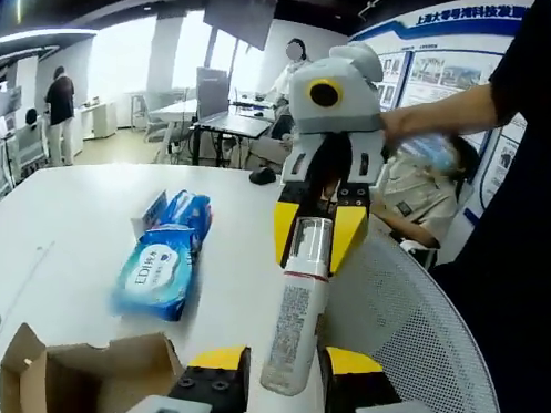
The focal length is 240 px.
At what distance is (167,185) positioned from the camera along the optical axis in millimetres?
620

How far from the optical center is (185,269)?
317mm

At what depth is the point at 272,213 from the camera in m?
0.57

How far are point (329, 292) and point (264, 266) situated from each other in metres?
0.13

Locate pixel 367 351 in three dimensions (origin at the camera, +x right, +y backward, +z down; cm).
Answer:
(12.1, -24.6, 18.7)

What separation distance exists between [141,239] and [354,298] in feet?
1.19

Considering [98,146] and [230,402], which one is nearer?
[230,402]

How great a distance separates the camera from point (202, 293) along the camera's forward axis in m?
0.33

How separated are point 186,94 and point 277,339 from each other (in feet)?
12.45

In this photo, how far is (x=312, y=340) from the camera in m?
0.12

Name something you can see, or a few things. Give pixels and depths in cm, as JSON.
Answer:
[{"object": "bottle", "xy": [296, 318], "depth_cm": 12.8}]

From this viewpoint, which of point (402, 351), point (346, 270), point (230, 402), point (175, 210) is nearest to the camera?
point (230, 402)

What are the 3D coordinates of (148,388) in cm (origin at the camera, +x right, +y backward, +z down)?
(-15.8, -18.3, 20.6)

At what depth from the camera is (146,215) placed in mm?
391

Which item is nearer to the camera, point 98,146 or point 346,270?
point 346,270

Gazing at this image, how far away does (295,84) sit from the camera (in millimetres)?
171

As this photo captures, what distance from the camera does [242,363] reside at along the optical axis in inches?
3.22

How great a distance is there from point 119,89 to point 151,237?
4469 mm
